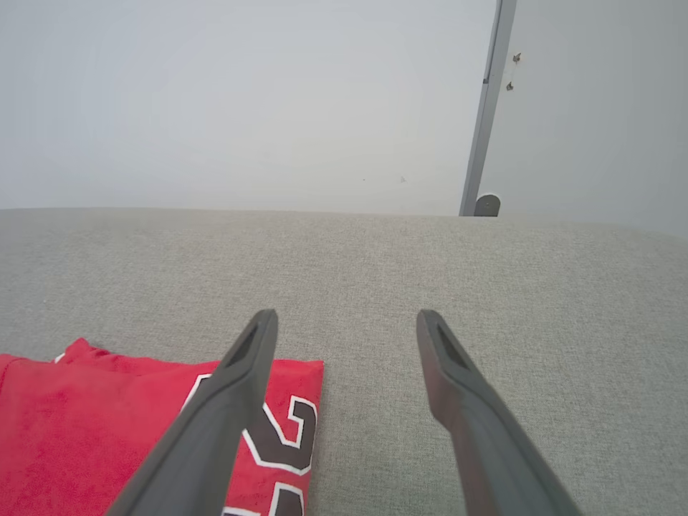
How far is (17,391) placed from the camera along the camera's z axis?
207 millimetres

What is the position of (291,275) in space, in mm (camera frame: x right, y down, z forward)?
(-50, 17, 337)

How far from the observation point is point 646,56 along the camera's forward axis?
0.466 metres

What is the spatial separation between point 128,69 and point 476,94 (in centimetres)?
52.4

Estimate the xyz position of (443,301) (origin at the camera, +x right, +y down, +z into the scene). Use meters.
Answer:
(0.086, 0.037, 0.306)

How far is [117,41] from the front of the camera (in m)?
0.513

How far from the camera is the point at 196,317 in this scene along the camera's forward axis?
0.987 feet

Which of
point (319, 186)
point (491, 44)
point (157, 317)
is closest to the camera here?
point (157, 317)

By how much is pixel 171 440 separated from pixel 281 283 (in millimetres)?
265

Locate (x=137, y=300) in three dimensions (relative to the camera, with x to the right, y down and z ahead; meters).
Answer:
(-0.187, 0.039, 0.320)

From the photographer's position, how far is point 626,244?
1.230ft

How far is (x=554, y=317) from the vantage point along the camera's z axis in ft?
0.955

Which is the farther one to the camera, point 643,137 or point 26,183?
point 26,183

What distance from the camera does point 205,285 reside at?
1.083 feet

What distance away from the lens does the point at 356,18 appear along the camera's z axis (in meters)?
0.462

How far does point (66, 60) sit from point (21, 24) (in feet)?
0.248

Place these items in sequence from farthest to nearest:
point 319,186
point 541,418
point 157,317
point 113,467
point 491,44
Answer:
point 319,186, point 491,44, point 157,317, point 541,418, point 113,467

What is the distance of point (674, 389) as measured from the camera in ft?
0.785

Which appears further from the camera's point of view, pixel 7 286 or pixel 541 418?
pixel 7 286

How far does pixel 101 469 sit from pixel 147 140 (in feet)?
1.891

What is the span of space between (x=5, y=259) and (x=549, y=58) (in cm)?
72.9

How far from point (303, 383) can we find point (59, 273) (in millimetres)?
310

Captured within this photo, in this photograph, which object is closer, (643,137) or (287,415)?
(287,415)
